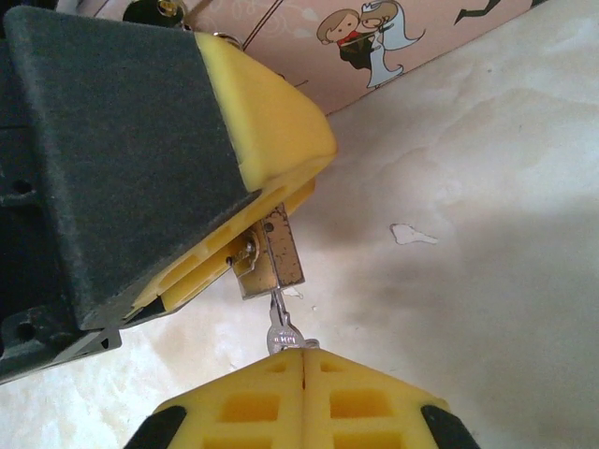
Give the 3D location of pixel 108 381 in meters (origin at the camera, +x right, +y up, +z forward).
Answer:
(-0.112, -0.089, 0.212)

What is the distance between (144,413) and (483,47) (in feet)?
0.719

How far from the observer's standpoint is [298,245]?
15.0 cm

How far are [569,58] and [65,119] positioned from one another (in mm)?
130

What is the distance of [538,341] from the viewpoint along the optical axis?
0.314 ft

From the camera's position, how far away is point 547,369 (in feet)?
0.306

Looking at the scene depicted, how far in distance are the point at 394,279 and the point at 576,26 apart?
0.092m

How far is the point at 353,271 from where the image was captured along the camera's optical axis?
0.133 m

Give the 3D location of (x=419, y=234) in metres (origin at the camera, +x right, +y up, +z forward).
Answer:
(0.039, -0.002, 0.121)

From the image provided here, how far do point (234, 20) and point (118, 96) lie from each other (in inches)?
2.09

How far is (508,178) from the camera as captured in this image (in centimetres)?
10.8

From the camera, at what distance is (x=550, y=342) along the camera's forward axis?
94 mm

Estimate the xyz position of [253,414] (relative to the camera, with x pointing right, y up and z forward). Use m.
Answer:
(-0.009, -0.037, 0.072)

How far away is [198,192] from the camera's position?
6.7 centimetres

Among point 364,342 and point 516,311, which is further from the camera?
point 364,342

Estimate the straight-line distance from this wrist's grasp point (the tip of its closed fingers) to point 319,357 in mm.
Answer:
12

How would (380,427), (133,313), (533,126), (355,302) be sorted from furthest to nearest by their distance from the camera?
(355,302) → (533,126) → (133,313) → (380,427)

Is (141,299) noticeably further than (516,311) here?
No

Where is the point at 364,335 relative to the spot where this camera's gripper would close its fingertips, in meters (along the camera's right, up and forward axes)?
(0.021, -0.001, 0.032)

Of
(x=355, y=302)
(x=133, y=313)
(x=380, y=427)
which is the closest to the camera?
(x=380, y=427)

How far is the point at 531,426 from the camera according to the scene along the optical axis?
0.093 metres

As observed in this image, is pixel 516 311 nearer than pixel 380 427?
No

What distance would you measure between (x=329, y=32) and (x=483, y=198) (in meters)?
0.070

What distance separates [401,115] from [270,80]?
6.8 centimetres

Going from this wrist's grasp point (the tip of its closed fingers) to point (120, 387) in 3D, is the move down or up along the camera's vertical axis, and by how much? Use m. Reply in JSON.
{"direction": "down", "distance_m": 0.054}

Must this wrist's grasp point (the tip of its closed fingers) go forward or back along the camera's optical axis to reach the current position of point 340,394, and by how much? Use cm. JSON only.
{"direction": "back", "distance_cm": 2.2}

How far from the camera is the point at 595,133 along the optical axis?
0.321 feet
